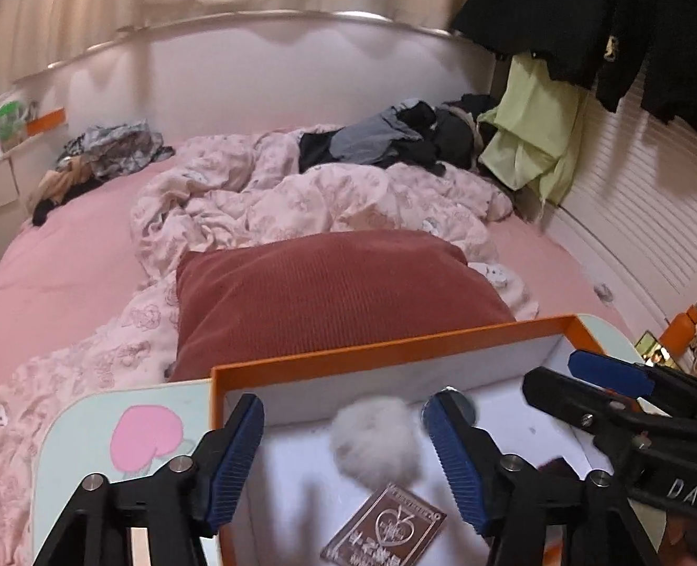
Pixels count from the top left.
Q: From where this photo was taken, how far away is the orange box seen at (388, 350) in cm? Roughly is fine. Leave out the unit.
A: 16
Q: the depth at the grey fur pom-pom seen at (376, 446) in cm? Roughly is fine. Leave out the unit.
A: 15
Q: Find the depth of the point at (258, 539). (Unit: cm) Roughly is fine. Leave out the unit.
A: 12
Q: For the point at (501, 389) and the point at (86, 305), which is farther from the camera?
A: point at (86, 305)
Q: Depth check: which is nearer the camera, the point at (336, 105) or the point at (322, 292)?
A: point at (322, 292)
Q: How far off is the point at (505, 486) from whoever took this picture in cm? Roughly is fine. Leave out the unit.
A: 6
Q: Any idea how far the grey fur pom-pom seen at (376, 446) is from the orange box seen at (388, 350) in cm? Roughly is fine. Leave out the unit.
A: 5
